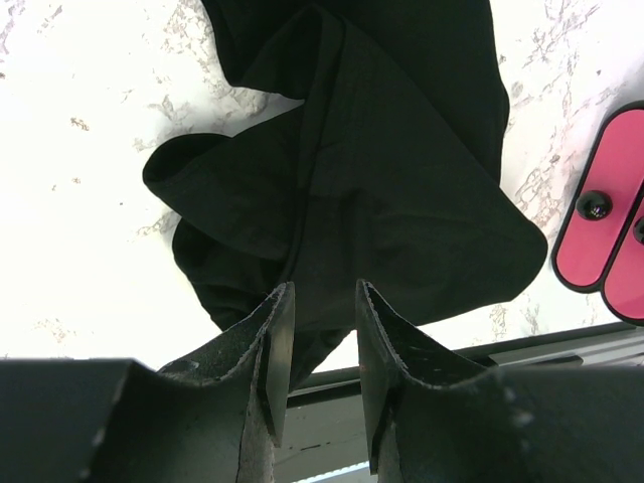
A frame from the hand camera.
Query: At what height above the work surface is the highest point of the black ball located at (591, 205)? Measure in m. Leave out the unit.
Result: 0.045
